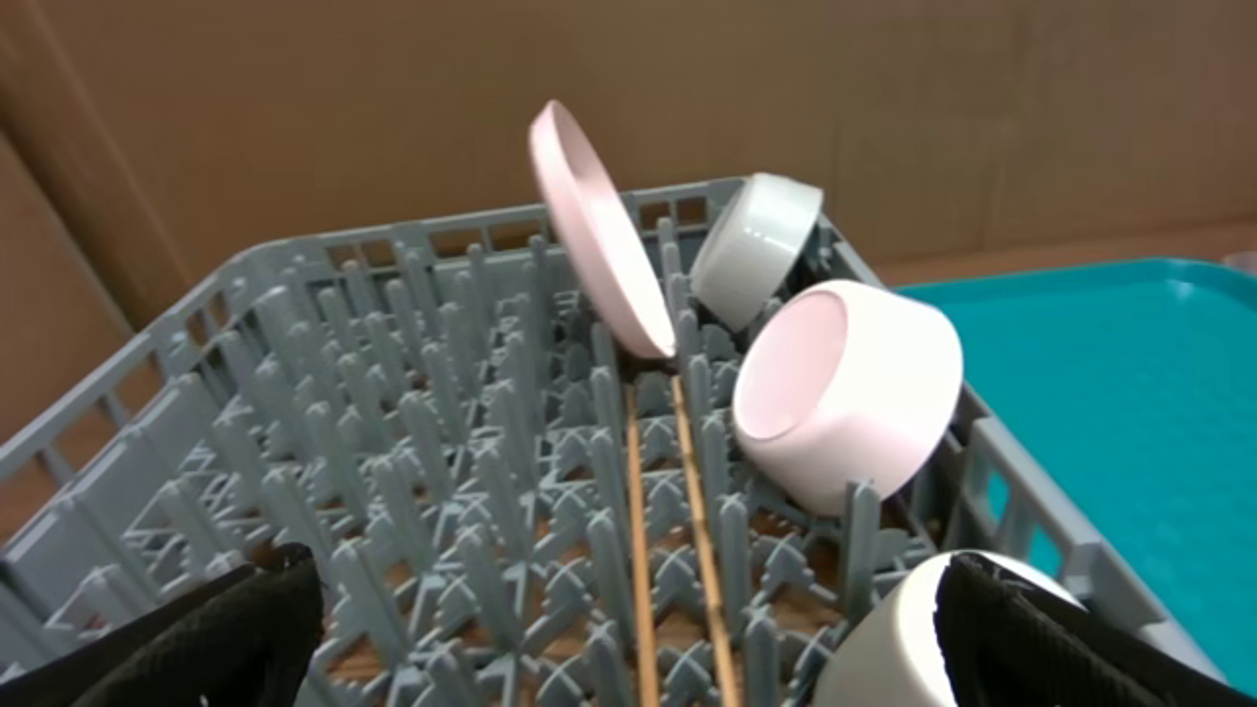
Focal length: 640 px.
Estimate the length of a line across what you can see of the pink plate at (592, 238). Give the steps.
Physical span: about 16.1 cm
Opposite edges: (538, 116), (659, 356)
Apparent span = sqrt((659 - 538)^2 + (356 - 116)^2) = 269 px
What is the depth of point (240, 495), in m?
0.404
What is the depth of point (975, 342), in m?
0.472
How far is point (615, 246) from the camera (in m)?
0.496
